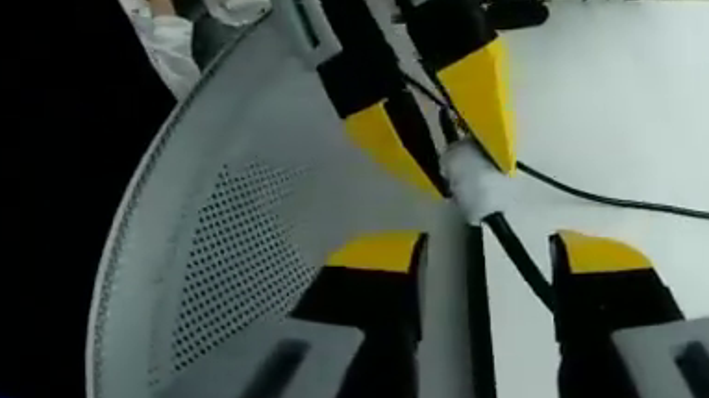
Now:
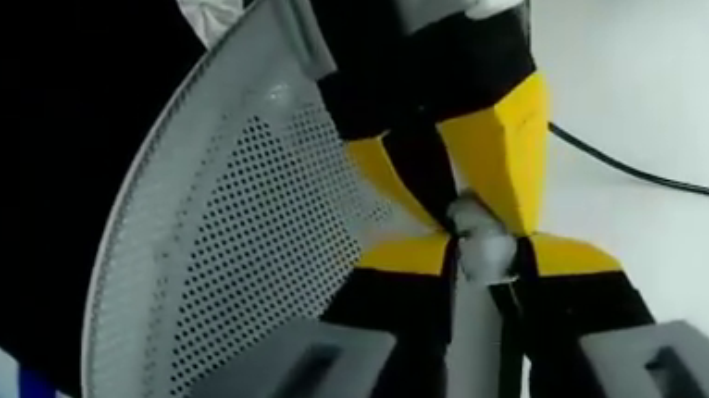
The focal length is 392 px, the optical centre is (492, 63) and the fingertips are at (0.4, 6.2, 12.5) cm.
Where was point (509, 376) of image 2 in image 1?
[484, 377]
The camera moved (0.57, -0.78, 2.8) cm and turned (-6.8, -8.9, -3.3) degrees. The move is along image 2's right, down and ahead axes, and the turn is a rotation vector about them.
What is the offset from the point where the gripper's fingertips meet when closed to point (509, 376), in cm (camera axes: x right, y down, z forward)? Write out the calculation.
In image 1: (484, 377)
Lens distortion: too large to triangulate
Estimated depth ≈ 21.6 cm
Right of the camera ≈ 1.3 cm
Down from the camera ≈ 22.7 cm
Offset = (right, down, depth) − fingertips = (1.3, 22.7, 21.6) − (0.4, 6.2, 12.5) = (0.9, 16.5, 9.1) cm
Between the fingers? no
